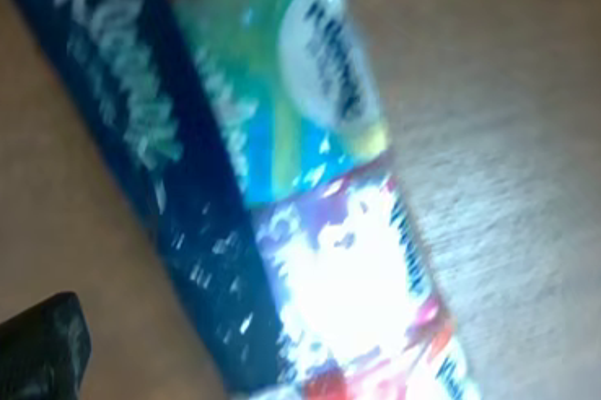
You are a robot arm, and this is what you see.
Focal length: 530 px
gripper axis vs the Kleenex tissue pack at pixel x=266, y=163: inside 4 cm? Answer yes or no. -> yes
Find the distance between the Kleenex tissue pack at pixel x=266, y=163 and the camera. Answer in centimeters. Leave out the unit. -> 12.5
